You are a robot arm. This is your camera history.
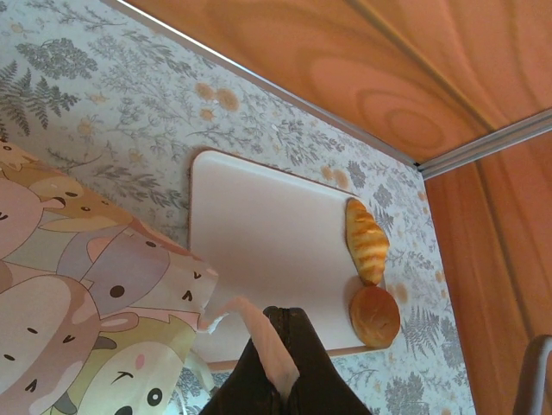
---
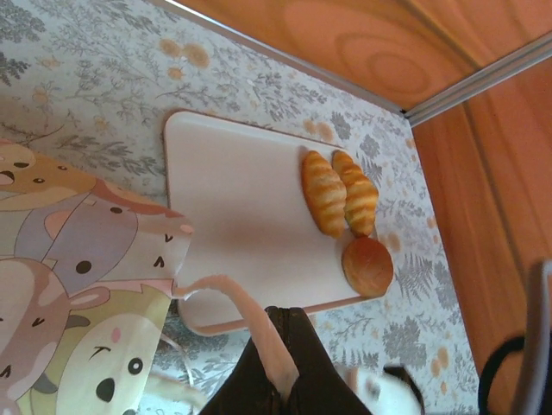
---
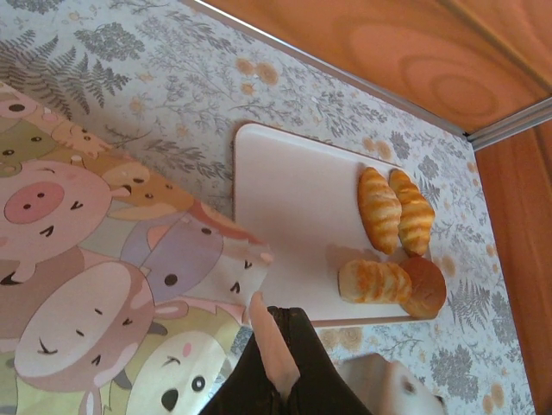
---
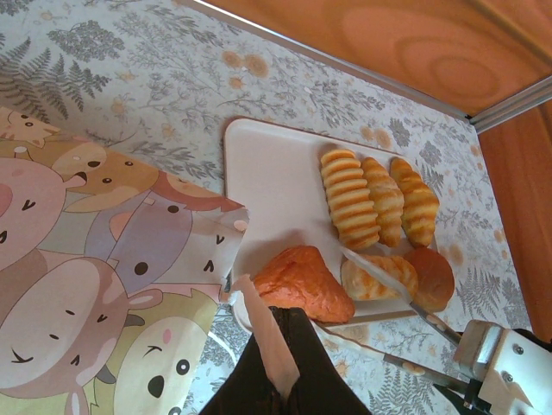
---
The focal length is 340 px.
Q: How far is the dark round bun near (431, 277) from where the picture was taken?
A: 19.0 in.
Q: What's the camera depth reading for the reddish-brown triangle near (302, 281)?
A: 13.7 in.
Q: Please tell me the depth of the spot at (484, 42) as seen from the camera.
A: About 24.9 in from the camera.
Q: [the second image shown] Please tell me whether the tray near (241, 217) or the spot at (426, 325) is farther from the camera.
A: The spot at (426, 325) is deeper.
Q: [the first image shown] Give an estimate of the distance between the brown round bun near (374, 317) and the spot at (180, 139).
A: Around 14.9 in.
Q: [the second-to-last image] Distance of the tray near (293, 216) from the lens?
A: About 18.3 in.
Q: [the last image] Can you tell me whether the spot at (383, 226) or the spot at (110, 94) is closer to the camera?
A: That's the spot at (110, 94).
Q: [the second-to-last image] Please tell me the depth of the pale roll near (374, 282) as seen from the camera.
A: Estimated at 17.5 in.
